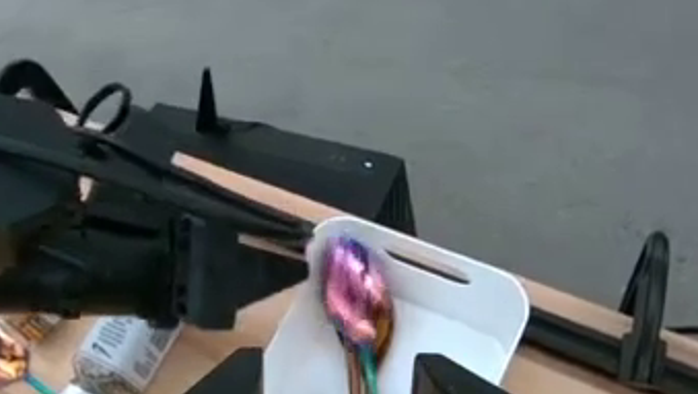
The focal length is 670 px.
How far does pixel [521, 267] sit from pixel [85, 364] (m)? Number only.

1.12

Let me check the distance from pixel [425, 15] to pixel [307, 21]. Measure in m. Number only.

0.33

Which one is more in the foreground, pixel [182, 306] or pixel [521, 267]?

pixel [182, 306]

